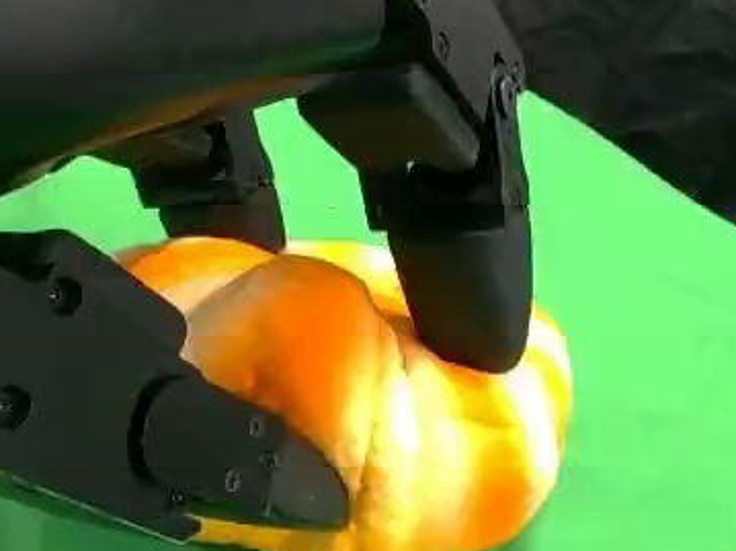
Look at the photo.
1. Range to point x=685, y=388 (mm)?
About 270 mm.
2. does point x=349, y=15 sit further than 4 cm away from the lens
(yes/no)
yes
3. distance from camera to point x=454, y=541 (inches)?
5.9 in from the camera.
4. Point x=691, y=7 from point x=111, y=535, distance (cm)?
roughly 80.3 cm
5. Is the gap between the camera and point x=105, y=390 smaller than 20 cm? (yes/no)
yes
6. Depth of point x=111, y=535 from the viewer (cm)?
About 15.2 cm.
